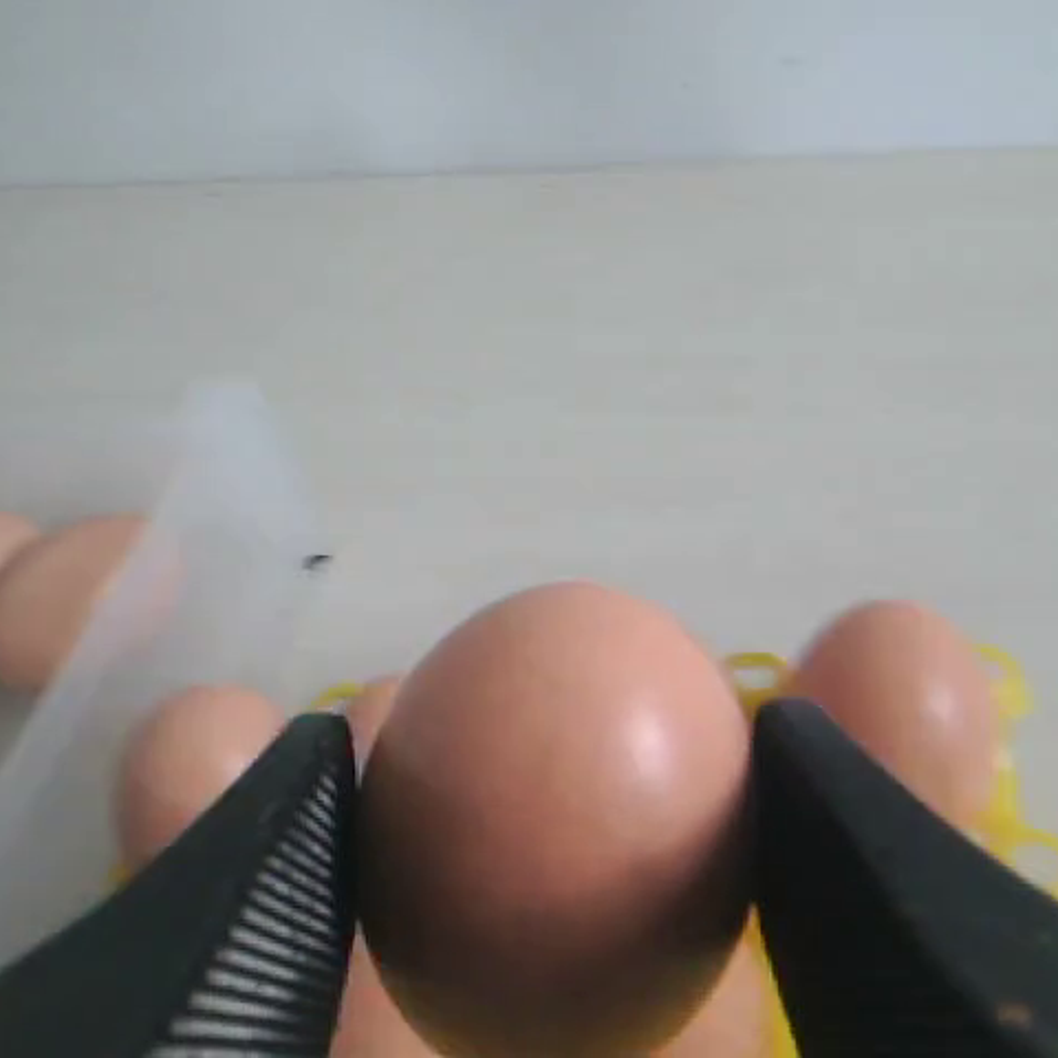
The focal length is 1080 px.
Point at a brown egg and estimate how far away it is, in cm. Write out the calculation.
Location: (552, 794)
Edge pixels: (360, 821), (746, 821)
Size in the image = 746 - 360 = 386 px
Physical size ≈ 3.7 cm
Distance = focal length · physical size / size in the image = 1080 · 3.7 / 386 = 10.4 cm
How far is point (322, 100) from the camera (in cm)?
49.0
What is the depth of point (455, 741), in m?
0.101
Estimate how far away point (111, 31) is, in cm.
48.5
